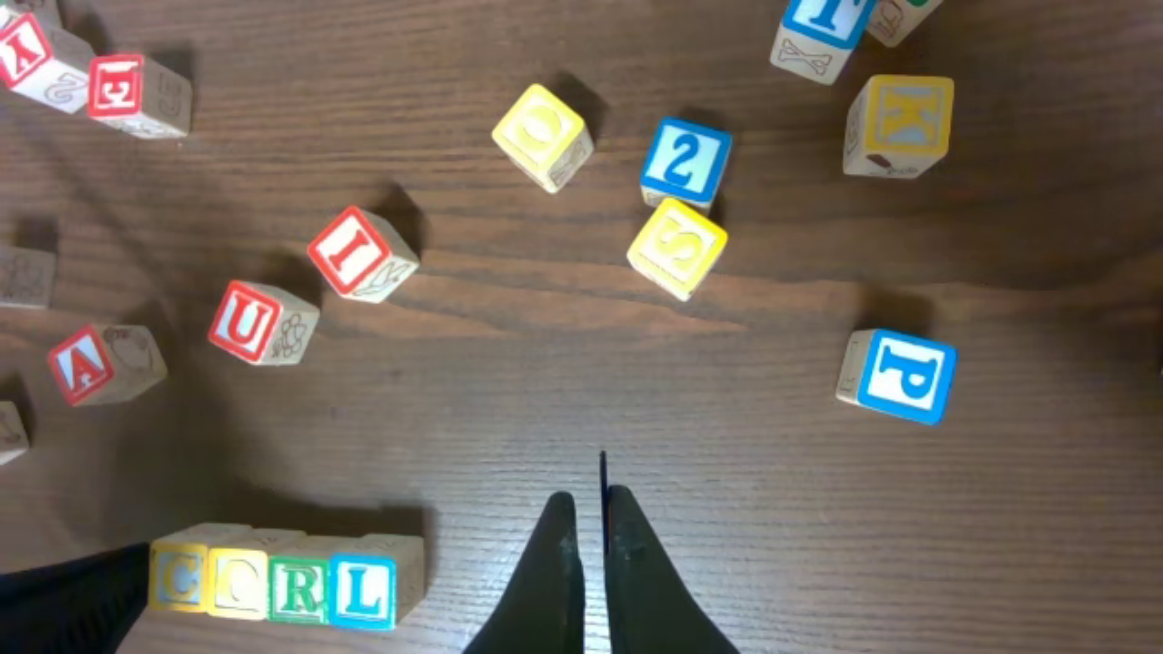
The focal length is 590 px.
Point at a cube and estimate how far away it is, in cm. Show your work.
Pixel: (898, 369)
Edges: (887, 412), (906, 336)
Span in the image = √((906 − 887)² + (412 − 336)²) = 78 px
Physical span ≈ 2.9 cm
Depth = focal length × physical span ÷ span in the image = 590 × 2.9 ÷ 78 = 21.9 cm
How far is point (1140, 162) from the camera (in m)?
0.23
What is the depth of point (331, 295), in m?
0.29
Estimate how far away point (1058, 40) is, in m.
0.24
